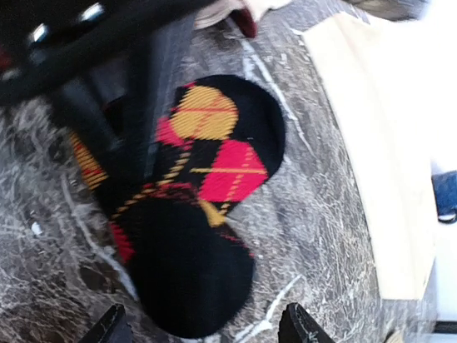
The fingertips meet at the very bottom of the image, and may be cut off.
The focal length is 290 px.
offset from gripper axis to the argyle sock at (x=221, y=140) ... right 0.9 cm and up 4.4 cm
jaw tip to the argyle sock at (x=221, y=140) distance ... 9.8 cm
